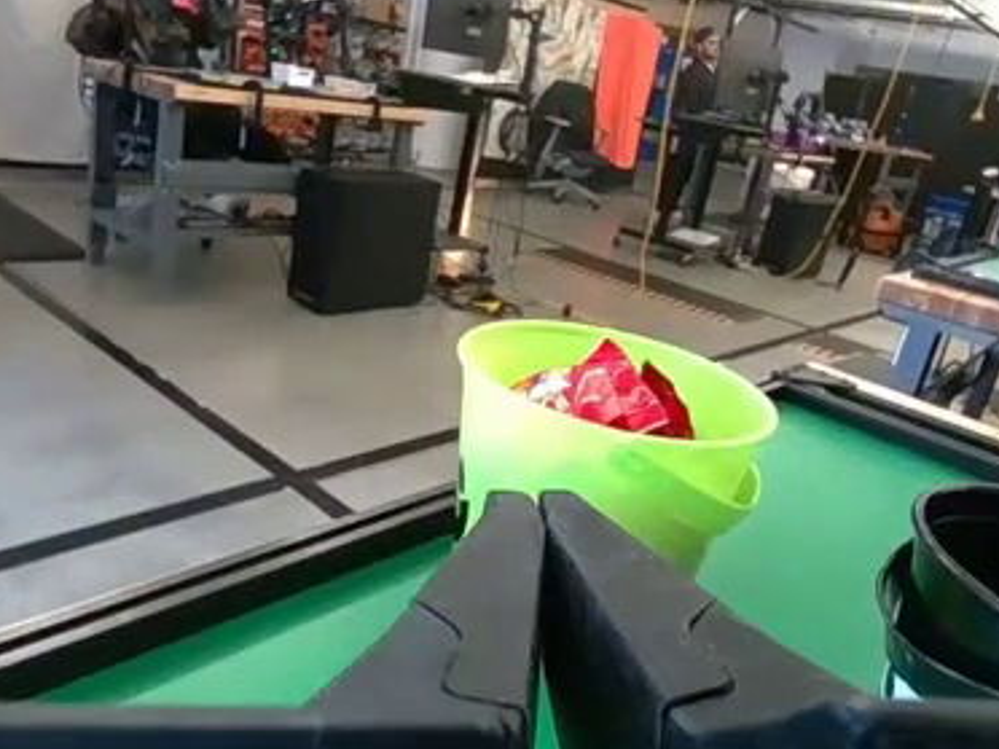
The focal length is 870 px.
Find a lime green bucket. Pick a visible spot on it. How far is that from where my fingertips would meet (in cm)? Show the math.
Where the fingertips would meet: pixel (546, 536), depth ≈ 11.0 cm
Lime green bucket: pixel (670, 487), depth ≈ 33.3 cm
Forward = object depth - fingertip depth = 33.3 - 11.0 = 22.3 cm
Right of the fingertips ≈ 6.8 cm
Down from the fingertips ≈ 2.0 cm
Distance = sqrt(forward^2 + right^2 + down^2) = sqrt(22.3^2 + 6.8^2 + 2.0^2) = 23.4 cm
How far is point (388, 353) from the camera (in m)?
3.359
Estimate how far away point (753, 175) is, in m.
5.583
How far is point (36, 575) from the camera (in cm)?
173.3
